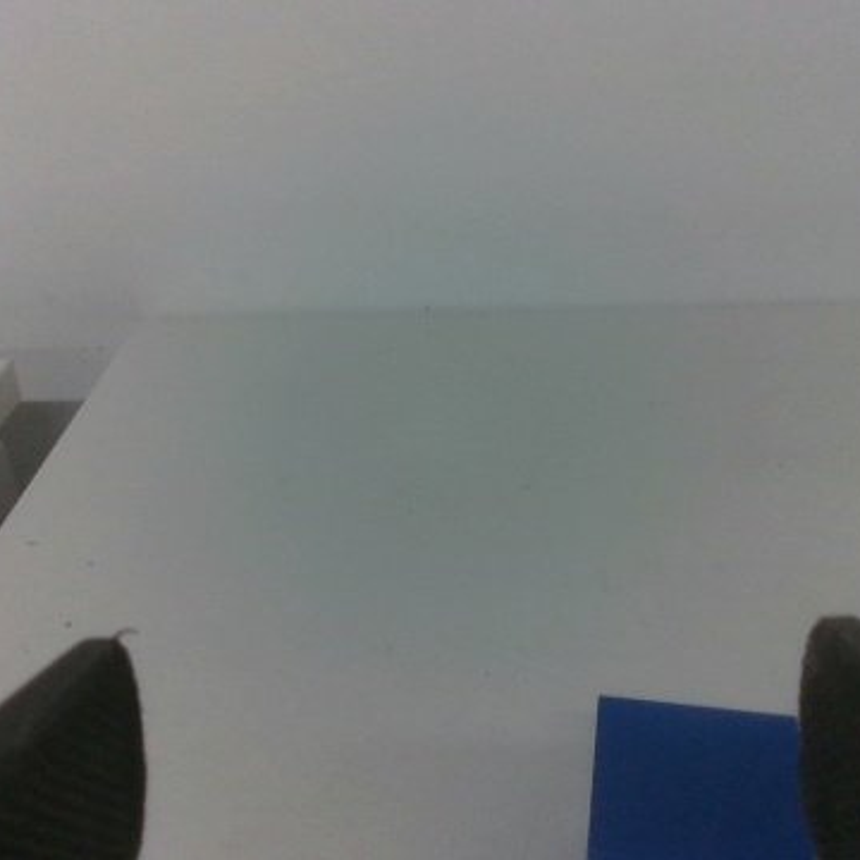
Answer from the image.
the blue cube near (693, 777) lateral offset from the fingertips: 60 millimetres right
fingertips to the blue cube near (693, 777) along approach axis: 117 millimetres
hand-cam up/down offset from the tool axis to the blue cube near (693, 777): 102 millimetres down
